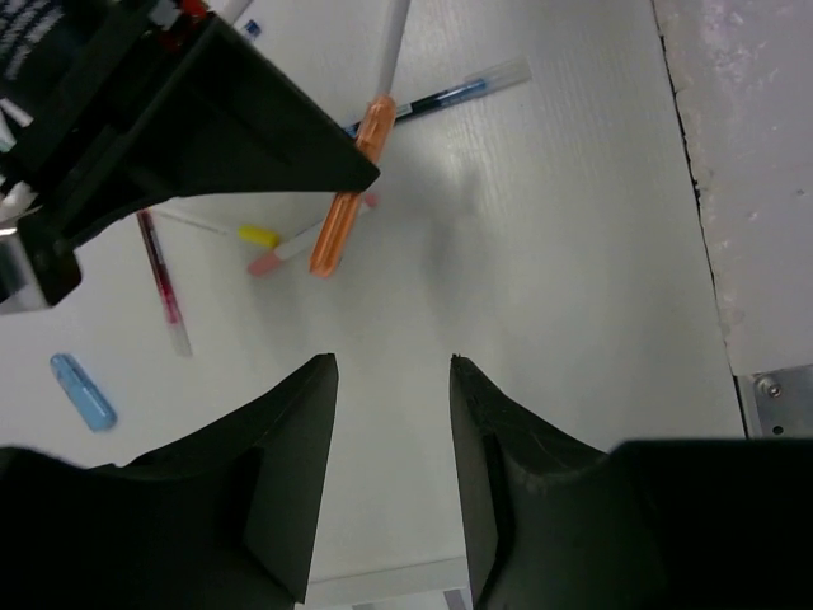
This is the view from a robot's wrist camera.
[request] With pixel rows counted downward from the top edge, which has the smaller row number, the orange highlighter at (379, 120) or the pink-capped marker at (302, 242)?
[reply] the orange highlighter
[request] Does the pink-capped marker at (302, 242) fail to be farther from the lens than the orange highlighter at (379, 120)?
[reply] no
